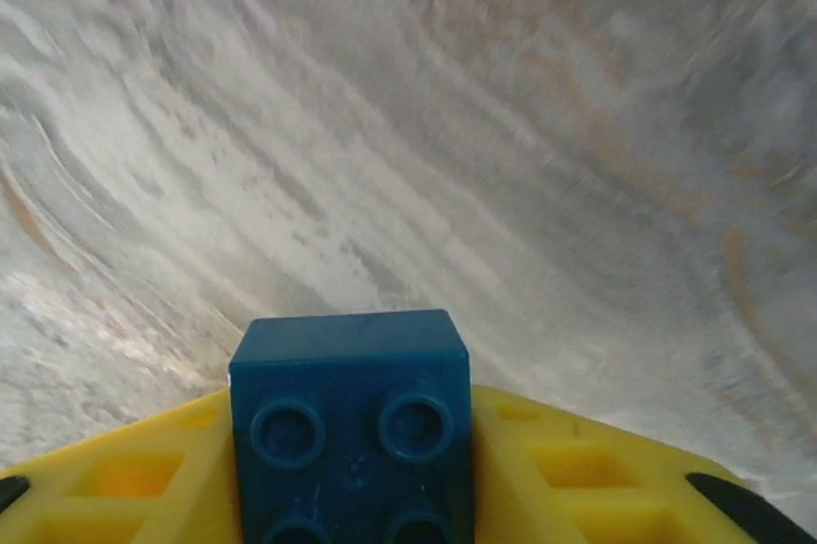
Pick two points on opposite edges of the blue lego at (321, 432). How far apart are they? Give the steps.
Actual span ≈ 3.2 cm
Opposite edges: (234, 434), (472, 429)
Span in the image = sqrt((472 - 234)^2 + (434 - 429)^2) = 238 px
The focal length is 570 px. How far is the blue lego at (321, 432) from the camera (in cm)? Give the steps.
Distance from the camera = focal length * actual span / span in the image = 570 * 3.2 / 238 = 7.7 cm
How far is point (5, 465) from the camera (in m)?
0.109
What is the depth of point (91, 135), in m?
0.103
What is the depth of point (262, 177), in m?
0.104
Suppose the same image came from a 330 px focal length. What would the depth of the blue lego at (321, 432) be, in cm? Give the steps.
Distance from the camera = focal length * actual span / span in the image = 330 * 3.2 / 238 = 4.4 cm
